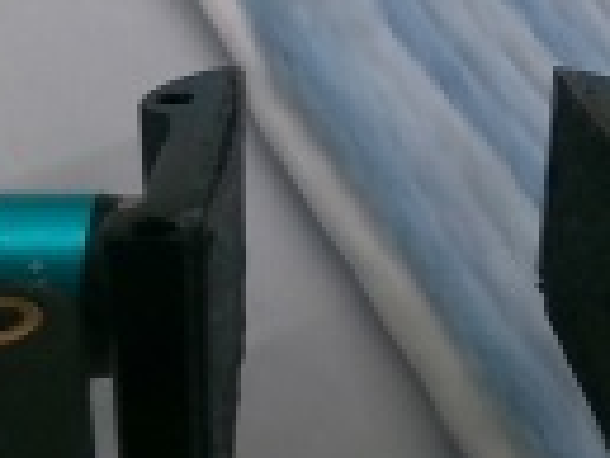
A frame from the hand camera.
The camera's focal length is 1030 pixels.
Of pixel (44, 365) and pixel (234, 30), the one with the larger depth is pixel (234, 30).
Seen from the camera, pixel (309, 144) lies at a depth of 13.1 centimeters.
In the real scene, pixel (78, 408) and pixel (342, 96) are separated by 7.9 centimeters, point to point.
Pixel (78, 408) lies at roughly 6.4 centimeters from the camera.
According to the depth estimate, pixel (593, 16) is 15.0 centimeters from the camera.
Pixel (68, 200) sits 8.2 centimeters from the camera.
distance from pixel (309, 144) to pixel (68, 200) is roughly 5.3 centimeters
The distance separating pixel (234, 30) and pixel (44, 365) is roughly 7.8 centimeters.
